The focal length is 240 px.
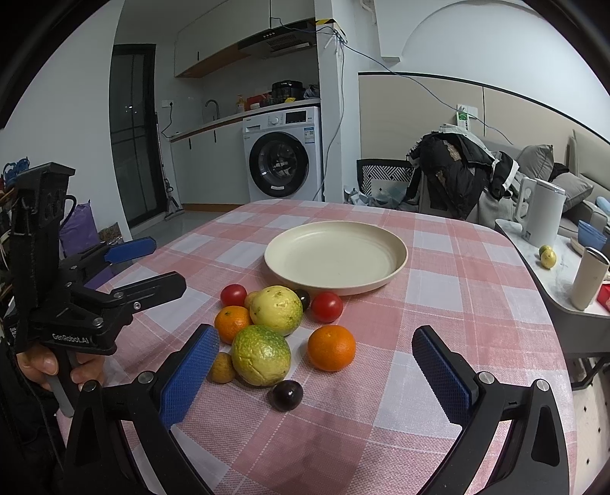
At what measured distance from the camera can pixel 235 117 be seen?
163.3 cm

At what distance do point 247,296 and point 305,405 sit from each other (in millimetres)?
133

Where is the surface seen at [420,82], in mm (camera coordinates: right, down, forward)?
(869, -1306, 1318)

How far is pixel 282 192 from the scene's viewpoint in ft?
5.266

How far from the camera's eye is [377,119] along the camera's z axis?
163.3cm

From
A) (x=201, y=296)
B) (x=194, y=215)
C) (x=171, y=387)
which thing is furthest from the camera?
(x=194, y=215)

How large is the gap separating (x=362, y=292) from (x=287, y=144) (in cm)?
144.5

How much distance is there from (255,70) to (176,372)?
2.618 metres

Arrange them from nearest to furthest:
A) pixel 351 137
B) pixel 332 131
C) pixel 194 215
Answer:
pixel 332 131, pixel 351 137, pixel 194 215

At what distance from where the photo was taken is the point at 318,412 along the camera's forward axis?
0.140m

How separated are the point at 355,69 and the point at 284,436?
205.7cm

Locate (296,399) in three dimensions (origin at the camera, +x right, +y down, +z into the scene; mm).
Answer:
(-7, 105, 138)

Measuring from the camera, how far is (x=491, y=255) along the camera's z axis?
31.4 cm

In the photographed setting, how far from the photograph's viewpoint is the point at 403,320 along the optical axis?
21.8 centimetres

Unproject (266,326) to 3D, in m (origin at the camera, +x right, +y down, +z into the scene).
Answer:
(-0.033, 0.068, 0.191)

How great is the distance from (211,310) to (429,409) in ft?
0.806

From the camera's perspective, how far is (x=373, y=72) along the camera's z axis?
1.450m

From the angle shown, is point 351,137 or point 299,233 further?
point 351,137

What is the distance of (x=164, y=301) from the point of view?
12.9 centimetres

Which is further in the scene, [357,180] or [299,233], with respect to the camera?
[357,180]

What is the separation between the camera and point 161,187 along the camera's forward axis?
2.185m

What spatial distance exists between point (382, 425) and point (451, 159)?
1.148 m

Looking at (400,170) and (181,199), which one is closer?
(400,170)
